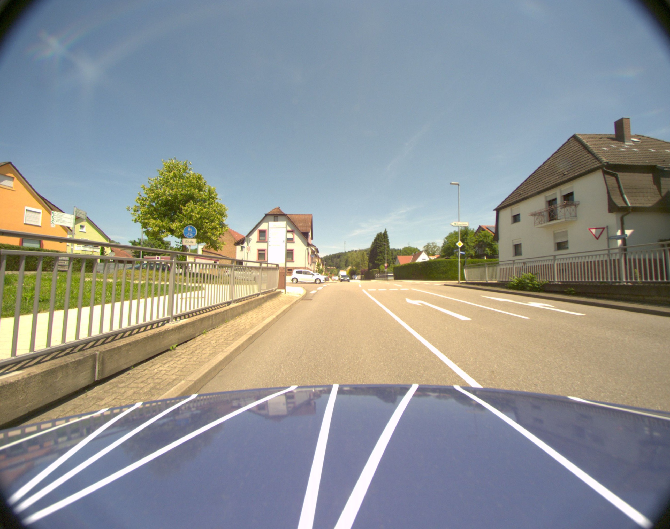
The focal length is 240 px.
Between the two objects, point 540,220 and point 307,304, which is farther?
point 540,220

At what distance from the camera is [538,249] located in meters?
17.8

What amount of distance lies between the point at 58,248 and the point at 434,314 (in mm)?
34999

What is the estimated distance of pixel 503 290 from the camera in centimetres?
1333

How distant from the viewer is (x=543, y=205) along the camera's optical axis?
17.4 metres

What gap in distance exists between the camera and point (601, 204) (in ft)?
45.1

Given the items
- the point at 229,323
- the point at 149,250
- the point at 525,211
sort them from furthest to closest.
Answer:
the point at 149,250 > the point at 525,211 > the point at 229,323

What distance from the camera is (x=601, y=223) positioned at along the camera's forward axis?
13.7m

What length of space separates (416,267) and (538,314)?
92.1 feet

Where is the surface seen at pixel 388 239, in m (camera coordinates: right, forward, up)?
(15.12, 67.69, 8.09)

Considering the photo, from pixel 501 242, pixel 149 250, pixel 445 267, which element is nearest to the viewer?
pixel 501 242

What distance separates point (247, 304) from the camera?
25.0 ft

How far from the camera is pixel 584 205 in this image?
1467 centimetres

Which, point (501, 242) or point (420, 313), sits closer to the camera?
point (420, 313)

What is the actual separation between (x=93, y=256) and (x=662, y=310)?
44.1 feet

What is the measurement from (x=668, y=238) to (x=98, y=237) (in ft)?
227

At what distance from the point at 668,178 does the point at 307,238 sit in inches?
1243

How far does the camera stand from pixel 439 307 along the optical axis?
923cm

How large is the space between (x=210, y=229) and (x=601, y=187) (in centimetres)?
2377

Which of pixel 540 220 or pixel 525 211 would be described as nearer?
pixel 540 220

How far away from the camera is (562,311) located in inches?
307

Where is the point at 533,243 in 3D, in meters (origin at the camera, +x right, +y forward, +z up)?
(15.33, 18.32, 1.84)

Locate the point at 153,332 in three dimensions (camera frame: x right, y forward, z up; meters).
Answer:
(-2.96, 3.81, -1.06)
